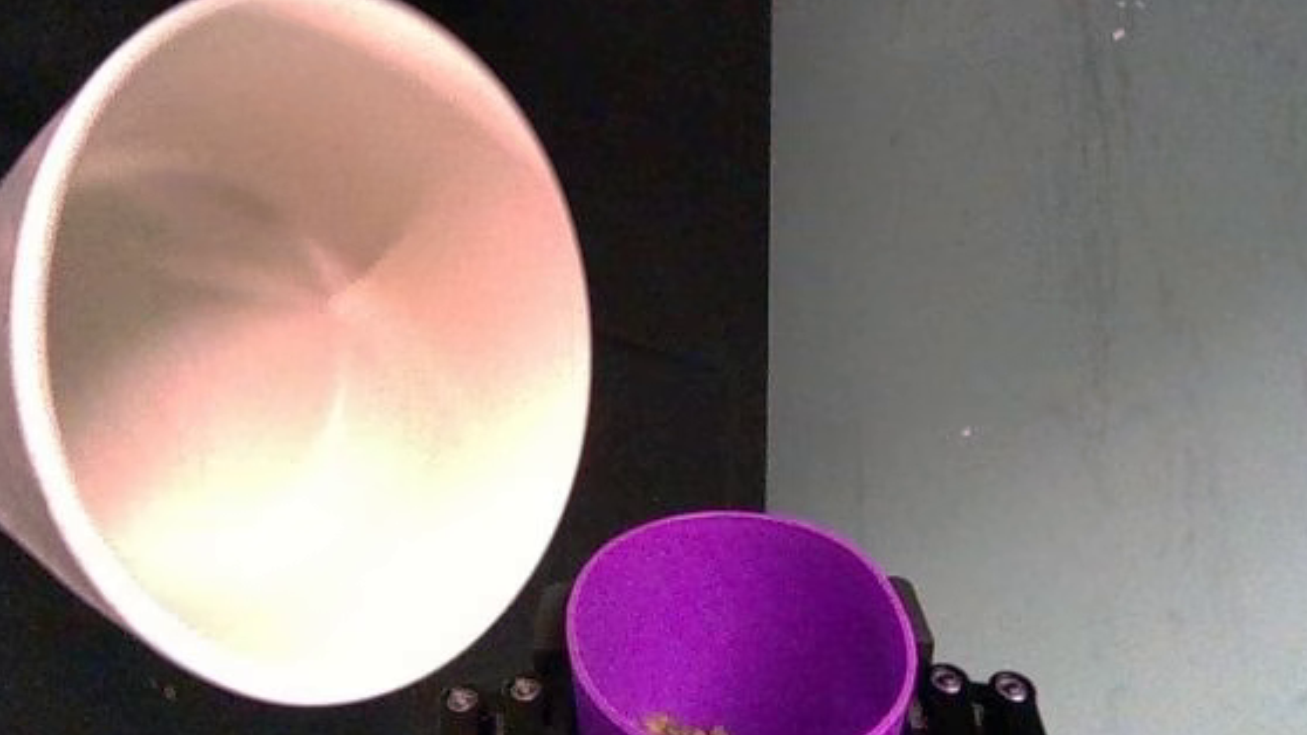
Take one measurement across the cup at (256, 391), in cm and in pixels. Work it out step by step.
Real size ≈ 12.7 cm
Endpoints: (92, 603), (495, 83)
Size in the image = √((495 - 92)² + (603 - 83)²) = 658 px
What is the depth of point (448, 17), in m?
0.327
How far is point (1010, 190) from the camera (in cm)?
76.1
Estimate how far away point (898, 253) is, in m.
0.797
